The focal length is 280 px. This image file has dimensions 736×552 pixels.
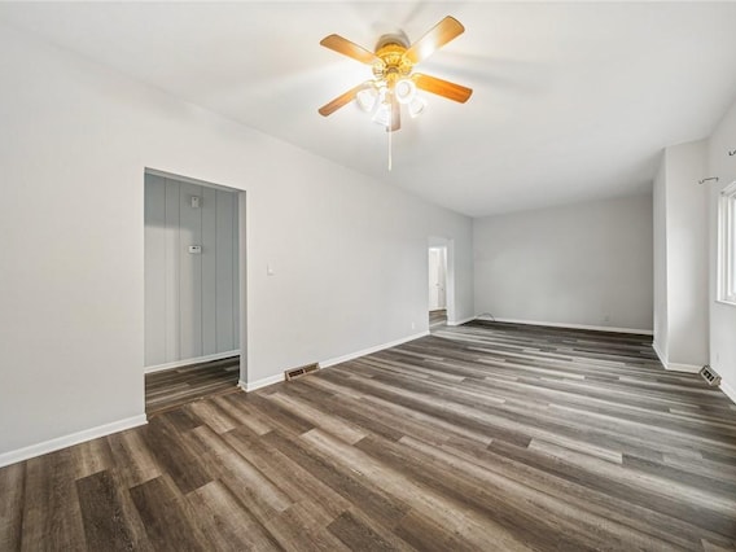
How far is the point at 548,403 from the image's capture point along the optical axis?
2.50m

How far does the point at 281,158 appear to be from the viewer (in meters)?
3.29

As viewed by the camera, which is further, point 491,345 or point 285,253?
point 491,345

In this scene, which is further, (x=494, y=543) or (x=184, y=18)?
(x=184, y=18)

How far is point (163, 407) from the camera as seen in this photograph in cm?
265

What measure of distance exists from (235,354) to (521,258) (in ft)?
21.1

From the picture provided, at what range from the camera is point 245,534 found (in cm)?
133

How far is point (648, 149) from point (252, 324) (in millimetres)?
5039

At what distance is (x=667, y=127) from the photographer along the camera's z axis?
109 inches

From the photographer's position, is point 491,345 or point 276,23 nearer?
point 276,23

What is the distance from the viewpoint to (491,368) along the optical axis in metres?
3.50

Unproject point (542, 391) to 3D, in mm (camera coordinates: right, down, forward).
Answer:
(1756, 1162, 2751)

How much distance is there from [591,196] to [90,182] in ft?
23.6

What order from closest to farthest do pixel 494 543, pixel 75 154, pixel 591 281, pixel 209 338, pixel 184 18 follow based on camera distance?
pixel 494 543 → pixel 184 18 → pixel 75 154 → pixel 209 338 → pixel 591 281

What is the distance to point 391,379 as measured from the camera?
10.6 ft

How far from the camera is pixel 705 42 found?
1702 millimetres

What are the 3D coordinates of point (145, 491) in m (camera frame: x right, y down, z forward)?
(-1.22, 1.19, 1.63)

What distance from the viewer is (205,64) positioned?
2.11 meters

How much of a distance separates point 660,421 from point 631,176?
387cm

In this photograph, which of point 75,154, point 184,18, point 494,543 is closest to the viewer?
point 494,543

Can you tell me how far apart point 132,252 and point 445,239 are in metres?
5.50

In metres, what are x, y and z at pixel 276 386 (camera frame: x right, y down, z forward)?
(-0.96, 1.19, 3.09)

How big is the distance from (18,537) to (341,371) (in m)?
2.54
